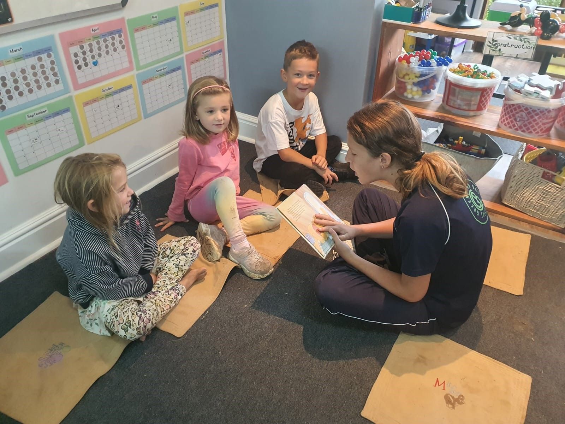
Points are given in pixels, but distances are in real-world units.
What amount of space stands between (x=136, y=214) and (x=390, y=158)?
84 cm

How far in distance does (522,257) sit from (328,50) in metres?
1.27

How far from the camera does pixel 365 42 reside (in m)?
1.94

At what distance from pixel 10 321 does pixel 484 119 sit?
208 centimetres

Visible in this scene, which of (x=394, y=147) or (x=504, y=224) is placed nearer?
(x=394, y=147)

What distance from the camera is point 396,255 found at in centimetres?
138

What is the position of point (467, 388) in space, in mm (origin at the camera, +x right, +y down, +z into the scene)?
(564, 538, 1296)

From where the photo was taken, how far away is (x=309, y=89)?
6.51 ft

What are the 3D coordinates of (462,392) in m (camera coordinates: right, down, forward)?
(0.55, 0.55, 1.29)

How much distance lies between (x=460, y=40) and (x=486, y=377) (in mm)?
2837

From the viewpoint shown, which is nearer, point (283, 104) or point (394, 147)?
point (394, 147)

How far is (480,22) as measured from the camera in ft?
5.98

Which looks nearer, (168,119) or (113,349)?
(113,349)

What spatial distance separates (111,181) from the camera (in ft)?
4.03

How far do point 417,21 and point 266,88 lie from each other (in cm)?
86

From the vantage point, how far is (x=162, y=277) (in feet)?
5.04

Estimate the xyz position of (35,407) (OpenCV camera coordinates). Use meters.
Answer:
(-0.72, 0.56, 1.23)

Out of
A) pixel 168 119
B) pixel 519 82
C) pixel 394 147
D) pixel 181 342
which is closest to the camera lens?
pixel 394 147

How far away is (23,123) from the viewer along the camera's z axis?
1.54 metres

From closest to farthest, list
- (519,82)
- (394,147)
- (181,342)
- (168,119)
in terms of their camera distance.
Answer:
1. (394,147)
2. (181,342)
3. (519,82)
4. (168,119)

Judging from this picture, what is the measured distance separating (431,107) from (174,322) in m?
1.49

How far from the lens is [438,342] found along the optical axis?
1.42m

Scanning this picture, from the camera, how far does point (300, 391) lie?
4.22 ft
